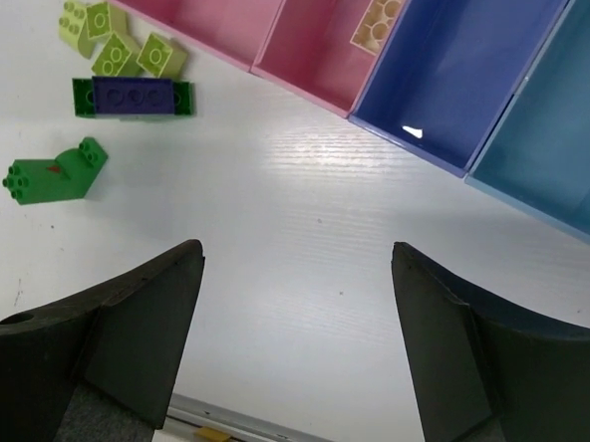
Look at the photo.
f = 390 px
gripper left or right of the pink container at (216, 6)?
right
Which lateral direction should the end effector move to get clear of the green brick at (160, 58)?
right
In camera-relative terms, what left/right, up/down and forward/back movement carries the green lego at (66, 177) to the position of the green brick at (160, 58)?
right: 4.5 inches, up: 4.1 inches, back: 1.9 inches
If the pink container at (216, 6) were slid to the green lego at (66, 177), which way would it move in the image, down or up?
down
